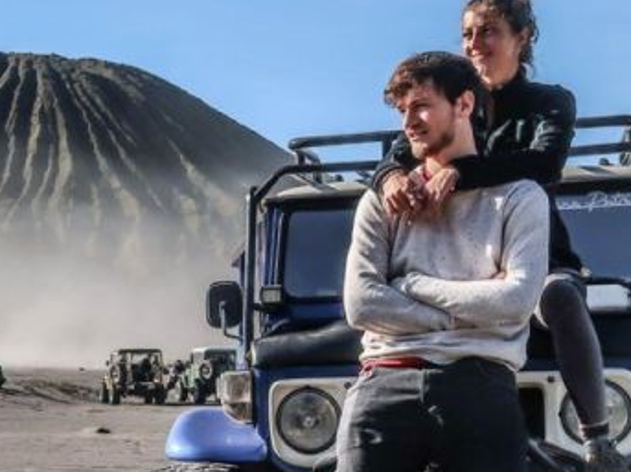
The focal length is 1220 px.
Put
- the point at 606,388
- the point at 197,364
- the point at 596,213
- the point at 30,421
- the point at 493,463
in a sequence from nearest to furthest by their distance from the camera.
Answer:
the point at 493,463
the point at 606,388
the point at 596,213
the point at 30,421
the point at 197,364

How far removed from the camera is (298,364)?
4073mm

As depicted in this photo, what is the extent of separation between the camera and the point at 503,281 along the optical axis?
322cm

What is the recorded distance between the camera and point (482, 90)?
3522 millimetres

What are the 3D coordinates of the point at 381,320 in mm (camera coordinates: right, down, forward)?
(174, 228, 3307)

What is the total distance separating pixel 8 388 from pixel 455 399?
4456 centimetres

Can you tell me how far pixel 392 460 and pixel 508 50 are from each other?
147cm

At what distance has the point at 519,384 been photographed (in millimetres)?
3989

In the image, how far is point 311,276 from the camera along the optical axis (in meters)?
5.61

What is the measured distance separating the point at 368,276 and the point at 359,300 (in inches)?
2.9

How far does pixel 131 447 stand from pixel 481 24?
16.4 meters

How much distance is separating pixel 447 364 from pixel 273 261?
2.55 metres

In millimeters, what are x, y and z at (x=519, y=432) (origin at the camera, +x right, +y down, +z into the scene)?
(529, 517, 3259)

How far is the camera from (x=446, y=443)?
3.19 meters

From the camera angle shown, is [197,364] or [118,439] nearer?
[118,439]

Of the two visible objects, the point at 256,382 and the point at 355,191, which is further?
the point at 355,191

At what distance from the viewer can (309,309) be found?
18.1ft

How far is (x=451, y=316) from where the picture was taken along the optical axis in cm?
326

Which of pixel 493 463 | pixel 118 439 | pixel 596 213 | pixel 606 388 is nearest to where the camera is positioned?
pixel 493 463

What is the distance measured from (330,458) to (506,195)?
39.2 inches

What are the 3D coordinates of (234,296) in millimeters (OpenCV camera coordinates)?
(-401, 302, 6021)

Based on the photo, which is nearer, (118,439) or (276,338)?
(276,338)

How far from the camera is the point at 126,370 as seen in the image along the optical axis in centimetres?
3932
